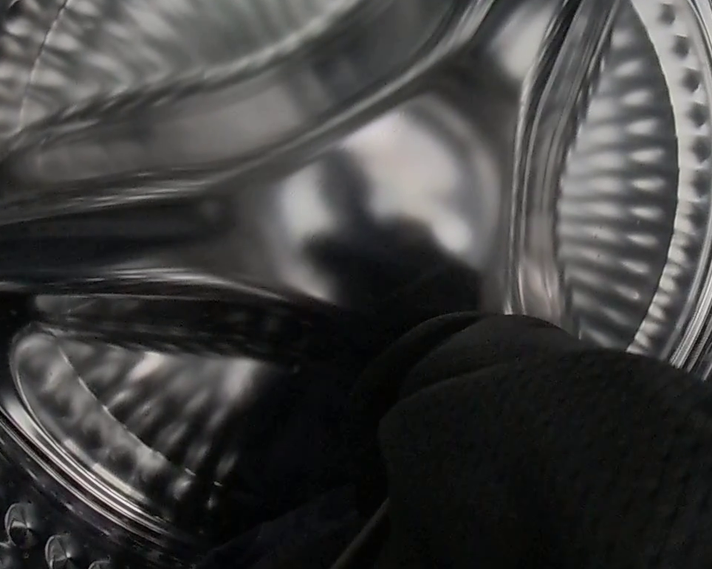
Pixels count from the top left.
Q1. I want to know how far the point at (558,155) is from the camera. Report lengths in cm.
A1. 13.5 cm

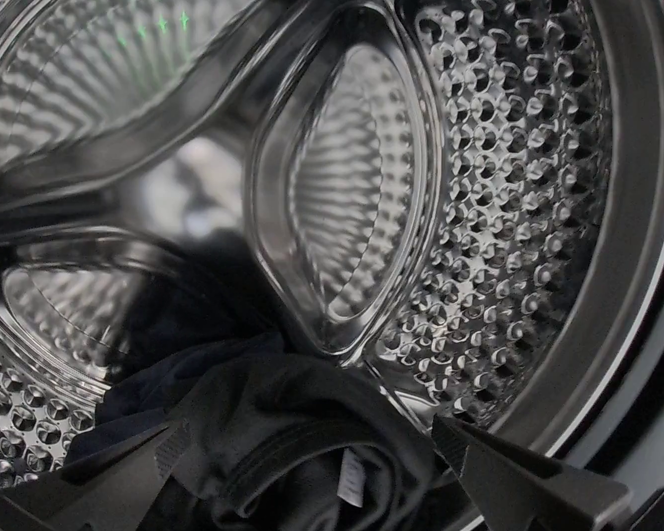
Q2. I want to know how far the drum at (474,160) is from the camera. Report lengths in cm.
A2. 23.7 cm

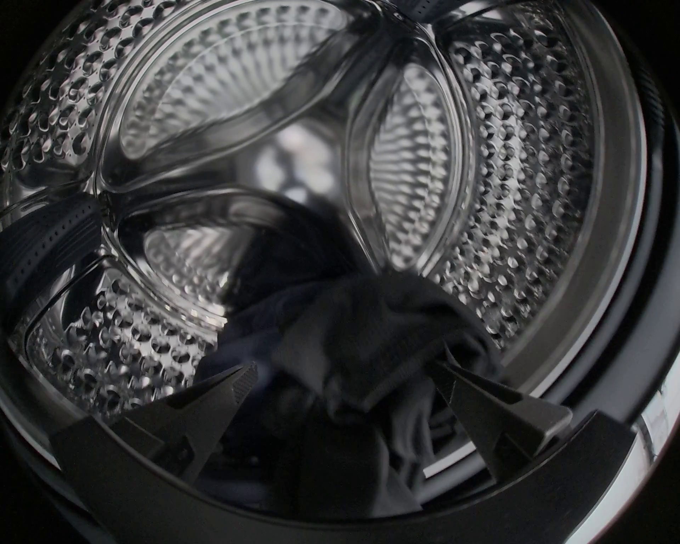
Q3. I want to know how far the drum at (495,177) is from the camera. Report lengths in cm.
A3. 18.7 cm

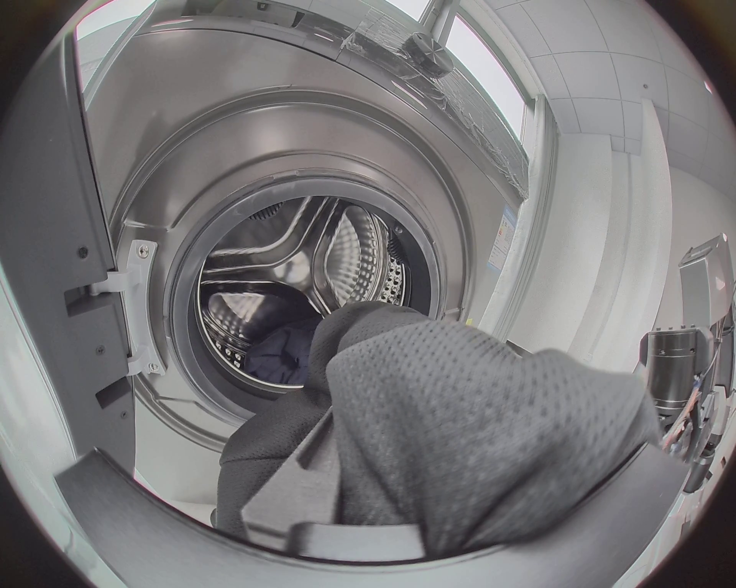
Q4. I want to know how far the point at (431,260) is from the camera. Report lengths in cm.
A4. 23.3 cm

